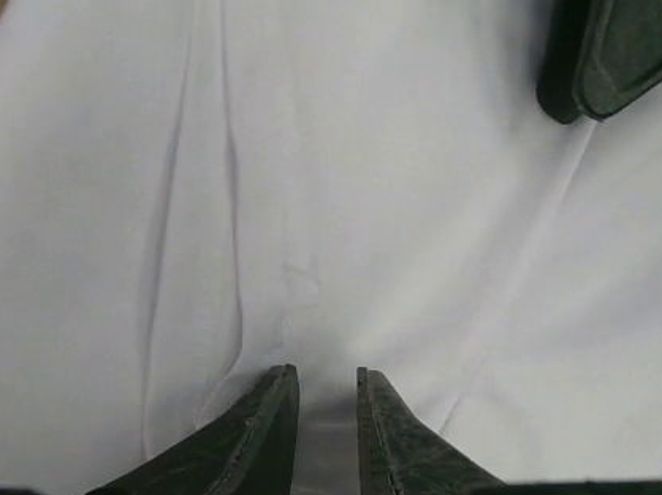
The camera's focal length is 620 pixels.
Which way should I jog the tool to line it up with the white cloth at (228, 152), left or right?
Left

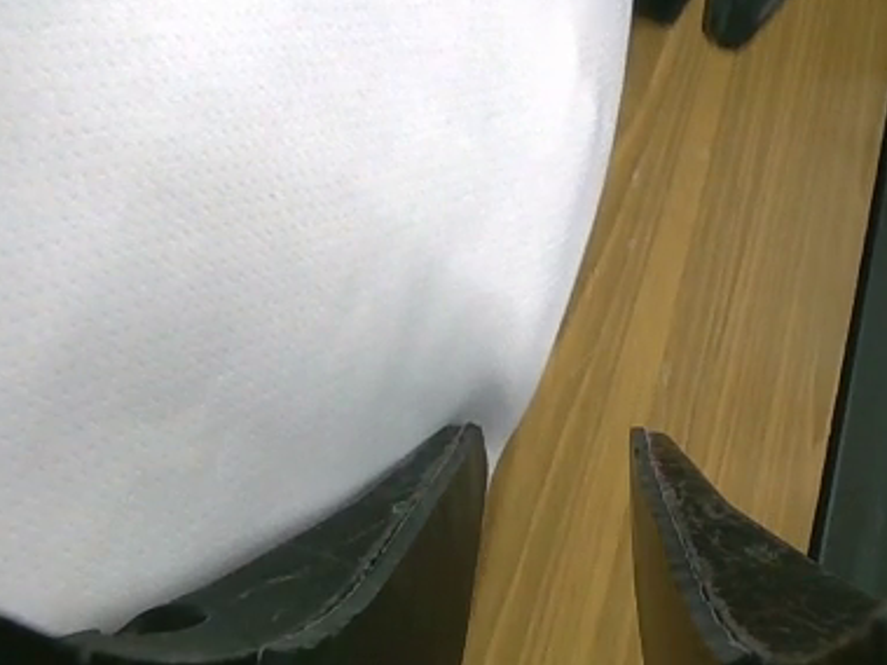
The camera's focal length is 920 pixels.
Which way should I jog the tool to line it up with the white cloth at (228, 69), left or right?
Left

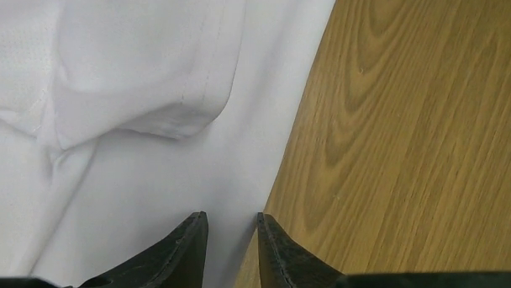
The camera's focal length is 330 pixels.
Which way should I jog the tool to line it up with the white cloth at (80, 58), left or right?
Left

